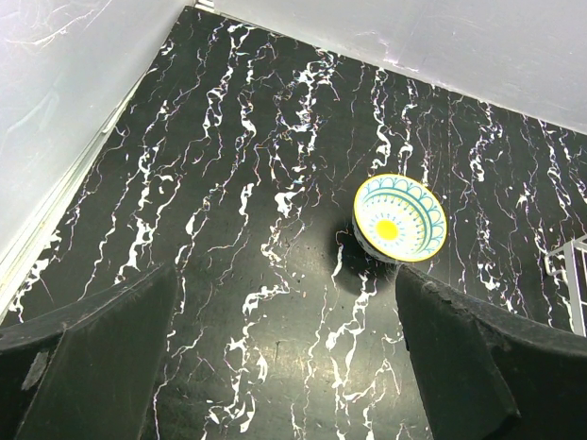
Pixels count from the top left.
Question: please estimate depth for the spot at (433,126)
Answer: 0.649 m.

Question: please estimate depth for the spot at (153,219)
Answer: 0.462 m.

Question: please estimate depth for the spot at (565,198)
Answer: 0.637 m.

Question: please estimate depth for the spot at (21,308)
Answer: 0.385 m.

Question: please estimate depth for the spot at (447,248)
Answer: 0.536 m.

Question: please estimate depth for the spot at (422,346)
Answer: 0.121 m.

